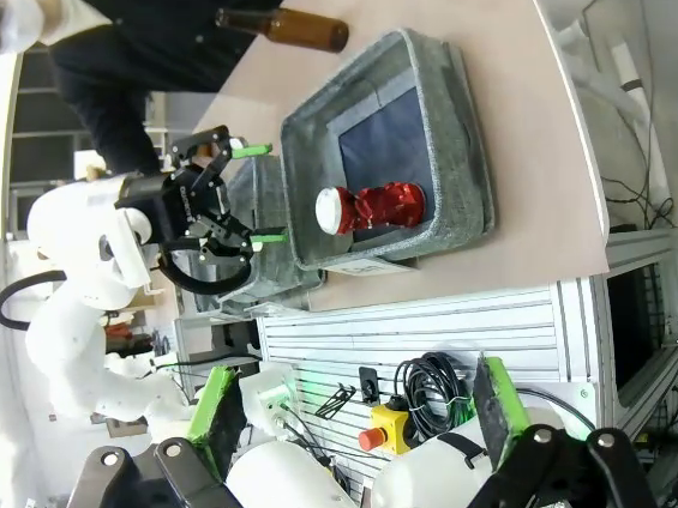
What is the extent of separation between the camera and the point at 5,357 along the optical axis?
4.020 m

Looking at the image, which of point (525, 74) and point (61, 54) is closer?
point (525, 74)

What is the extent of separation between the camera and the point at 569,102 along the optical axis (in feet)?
1.102

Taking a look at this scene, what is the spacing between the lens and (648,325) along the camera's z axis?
816 mm

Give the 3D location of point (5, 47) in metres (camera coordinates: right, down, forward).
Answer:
(-0.678, -0.420, 0.621)

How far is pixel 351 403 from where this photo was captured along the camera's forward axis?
0.924 meters

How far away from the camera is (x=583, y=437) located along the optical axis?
0.446 metres

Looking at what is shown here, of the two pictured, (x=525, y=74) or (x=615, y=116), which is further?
(x=615, y=116)

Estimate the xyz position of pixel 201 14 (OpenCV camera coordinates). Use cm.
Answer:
(-32.0, -55.3, 86.6)

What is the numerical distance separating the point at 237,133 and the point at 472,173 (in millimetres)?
718

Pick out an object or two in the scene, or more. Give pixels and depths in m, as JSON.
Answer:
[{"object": "red can", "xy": [382, 204], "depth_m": 0.452}]

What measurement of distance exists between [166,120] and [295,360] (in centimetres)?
501.1

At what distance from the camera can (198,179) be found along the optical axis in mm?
429

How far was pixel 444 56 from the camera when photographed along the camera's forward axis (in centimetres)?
42.4

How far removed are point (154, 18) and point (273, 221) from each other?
592 millimetres

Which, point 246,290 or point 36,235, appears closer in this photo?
point 36,235

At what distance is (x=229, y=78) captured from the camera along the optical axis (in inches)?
39.61

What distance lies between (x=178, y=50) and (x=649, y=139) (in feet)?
3.948
